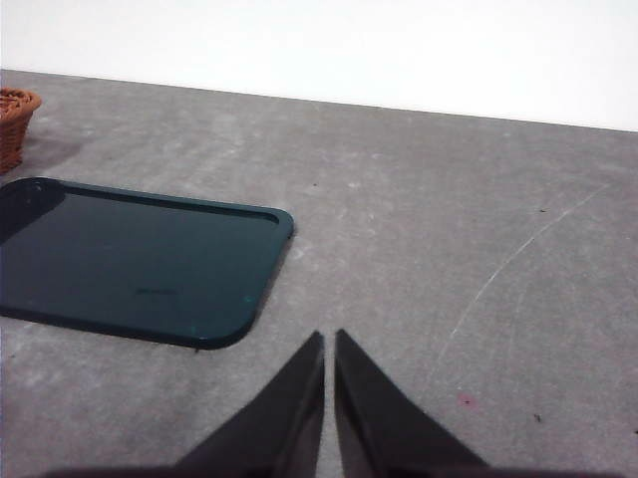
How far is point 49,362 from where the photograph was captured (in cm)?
25.7

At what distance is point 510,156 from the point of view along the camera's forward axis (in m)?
0.560

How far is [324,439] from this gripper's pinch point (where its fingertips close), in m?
0.124

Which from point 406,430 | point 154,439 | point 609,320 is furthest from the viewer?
point 609,320

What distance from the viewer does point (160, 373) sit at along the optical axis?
25.5 cm

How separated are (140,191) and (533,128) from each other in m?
0.542

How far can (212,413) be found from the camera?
0.771ft

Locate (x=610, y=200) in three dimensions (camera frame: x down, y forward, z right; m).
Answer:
(-0.039, 0.472, 0.296)

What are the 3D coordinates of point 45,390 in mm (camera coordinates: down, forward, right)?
(82, 241, -151)

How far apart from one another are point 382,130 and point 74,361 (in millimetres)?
472

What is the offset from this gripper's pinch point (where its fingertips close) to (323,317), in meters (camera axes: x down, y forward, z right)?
(0.024, 0.177, -0.003)

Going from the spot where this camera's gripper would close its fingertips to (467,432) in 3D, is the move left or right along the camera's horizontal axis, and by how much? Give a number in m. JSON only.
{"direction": "right", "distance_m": 0.071}

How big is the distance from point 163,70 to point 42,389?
0.596 metres

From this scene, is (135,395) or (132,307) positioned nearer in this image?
(135,395)

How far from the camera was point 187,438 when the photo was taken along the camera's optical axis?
22.3 centimetres

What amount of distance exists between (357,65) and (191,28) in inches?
9.98

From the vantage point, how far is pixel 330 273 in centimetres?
34.2

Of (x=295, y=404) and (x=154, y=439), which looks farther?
(x=154, y=439)

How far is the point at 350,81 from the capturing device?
683 mm

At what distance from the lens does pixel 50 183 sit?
1.384ft

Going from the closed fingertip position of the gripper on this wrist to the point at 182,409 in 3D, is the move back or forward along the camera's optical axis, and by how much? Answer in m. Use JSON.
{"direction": "forward", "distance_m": 0.113}

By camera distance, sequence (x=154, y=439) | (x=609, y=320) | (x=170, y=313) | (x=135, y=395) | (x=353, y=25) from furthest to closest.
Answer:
(x=353, y=25) → (x=609, y=320) → (x=170, y=313) → (x=135, y=395) → (x=154, y=439)

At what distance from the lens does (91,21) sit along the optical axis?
2.267ft

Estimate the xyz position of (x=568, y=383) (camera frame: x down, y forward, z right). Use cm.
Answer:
(8.6, 26.4, 14.1)

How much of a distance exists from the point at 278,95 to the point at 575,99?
0.440 metres

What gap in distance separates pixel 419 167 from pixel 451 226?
0.129 m

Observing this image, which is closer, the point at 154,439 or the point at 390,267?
the point at 154,439
